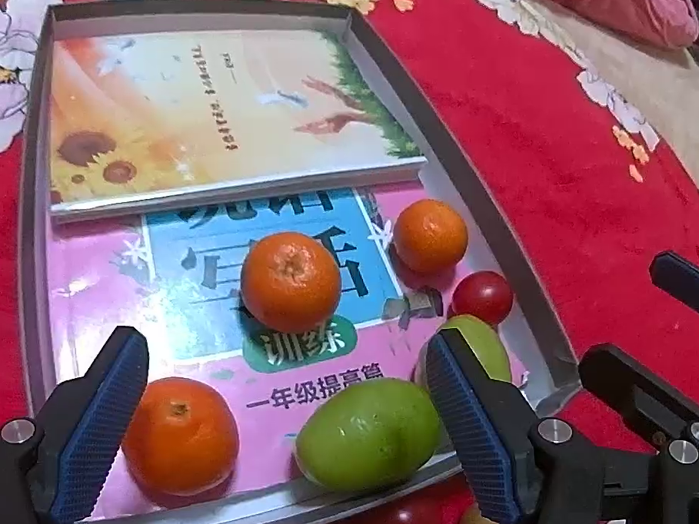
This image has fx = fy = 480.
<question>Which side of the orange at x=291, y=275, right or left in the image, would need padding to protect it from a sideways knock against the sunflower book?
Options: left | right</question>
<answer>left</answer>
<question>Pick the item nearer the photo's right edge: the orange at x=291, y=275 or the sunflower book?
Options: the orange | the sunflower book</question>
<answer>the orange</answer>
<question>In top-left-origin pixel coordinates, is the y of the sunflower book minus the y of the orange at x=291, y=275 positive or negative?
Options: negative | positive</question>
<answer>negative</answer>
